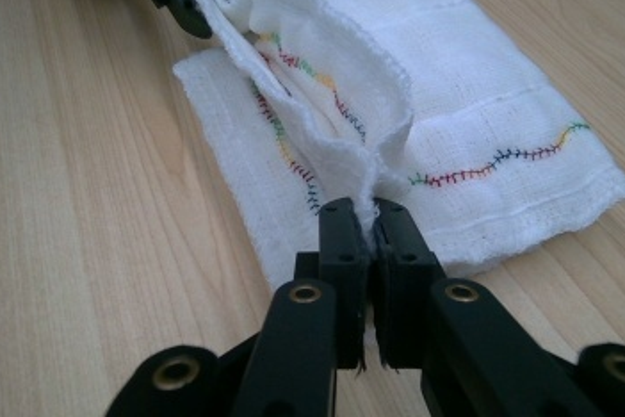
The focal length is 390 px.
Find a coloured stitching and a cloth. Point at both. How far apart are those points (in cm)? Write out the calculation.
Coloured stitching: at (433, 180), depth ~ 13.1 cm
Cloth: at (378, 98), depth ~ 12.0 cm
Gap in the image plane ~ 3.2 cm
Depth gap = 13.1 - 12.0 = 1.1 cm
Straight-line distance = sqrt(gap in the image plane**2 + depth gap**2) = sqrt(3.2**2 + 1.1**2) = 3.4 cm
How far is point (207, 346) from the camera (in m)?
0.120
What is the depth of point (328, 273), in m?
0.074
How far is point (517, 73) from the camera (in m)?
0.146
